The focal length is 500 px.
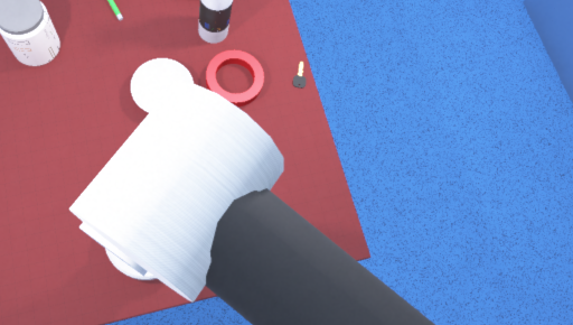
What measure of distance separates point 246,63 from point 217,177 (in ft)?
2.208

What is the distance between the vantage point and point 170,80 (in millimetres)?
943

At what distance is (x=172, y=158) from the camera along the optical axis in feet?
1.048

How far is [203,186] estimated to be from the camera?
321 millimetres

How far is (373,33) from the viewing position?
6.077 ft

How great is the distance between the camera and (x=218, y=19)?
90.9 centimetres

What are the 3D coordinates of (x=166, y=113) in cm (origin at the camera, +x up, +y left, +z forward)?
(3.3, 8.3, 33.8)

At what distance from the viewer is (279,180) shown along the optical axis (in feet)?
3.057

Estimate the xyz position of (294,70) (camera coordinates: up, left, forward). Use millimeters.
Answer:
(185, -15, 1005)

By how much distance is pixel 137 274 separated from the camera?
31.60 inches

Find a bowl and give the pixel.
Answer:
(157, 81)

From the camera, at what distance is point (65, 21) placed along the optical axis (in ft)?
3.082
